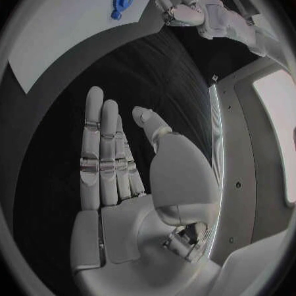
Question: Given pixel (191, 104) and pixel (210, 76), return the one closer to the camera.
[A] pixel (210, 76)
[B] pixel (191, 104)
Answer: B

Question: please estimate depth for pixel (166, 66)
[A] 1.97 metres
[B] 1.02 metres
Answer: B

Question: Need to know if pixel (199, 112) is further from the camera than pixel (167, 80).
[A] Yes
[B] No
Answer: A

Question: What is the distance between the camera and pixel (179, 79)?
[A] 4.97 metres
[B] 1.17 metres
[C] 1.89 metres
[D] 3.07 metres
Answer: B

